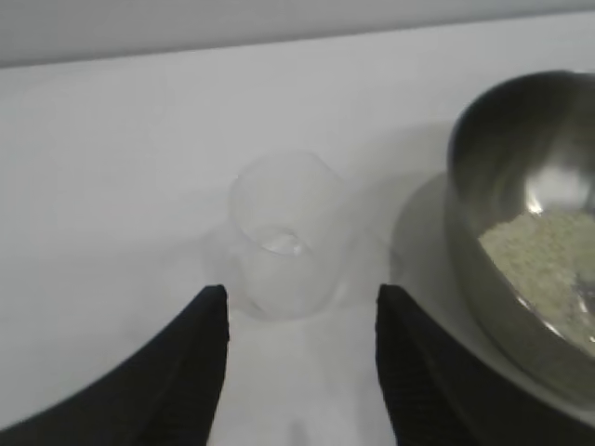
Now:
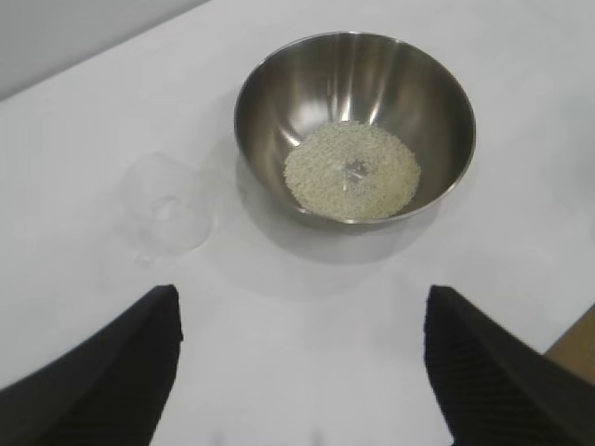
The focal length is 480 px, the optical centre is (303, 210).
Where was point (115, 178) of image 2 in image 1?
[225, 178]
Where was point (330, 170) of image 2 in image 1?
[551, 280]
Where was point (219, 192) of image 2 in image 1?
[362, 249]
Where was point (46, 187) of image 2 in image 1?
[134, 156]
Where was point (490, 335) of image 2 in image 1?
on the gripper
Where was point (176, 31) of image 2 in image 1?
[368, 39]
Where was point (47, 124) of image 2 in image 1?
[174, 88]
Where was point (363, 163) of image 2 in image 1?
out of view
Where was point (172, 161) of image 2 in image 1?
[309, 182]
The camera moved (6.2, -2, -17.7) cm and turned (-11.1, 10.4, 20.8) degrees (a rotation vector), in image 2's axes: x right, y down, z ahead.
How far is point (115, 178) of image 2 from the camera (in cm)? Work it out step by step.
Same point in image 1: (225, 178)
Lens distortion: small
Without the rotation = (225, 178) rotated by (11.1, -10.4, -20.8) degrees = (106, 129)
Disparity in y = 129 - 178 = -49 px
Pixels from centre = 129 - 210 = -81 px
Depth = (focal length · move down - pixels from centre · move ahead) / disparity = (480 · (-2) - (-81) · (-17.7)) / (-49) = (-960 - 1433.7) / (-49) = -2393.7 / (-49) = 48.9 cm
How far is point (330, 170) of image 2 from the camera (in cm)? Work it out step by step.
Same point in image 1: (551, 280)
Lens distortion: small
Without the rotation = (551, 280) rotated by (11.1, -10.4, -20.8) degrees = (444, 115)
Disparity in x = 444 - 330 = 114 px
Pixels from centre = 444 - 303 = 141 px
Depth = (focal length · move right - pixels from centre · move ahead) / disparity = (480 · 6.2 - 141 · (-17.7)) / 114 = (2976 - (-2495.7)) / 114 = 5471.7 / 114 = 48.0 cm
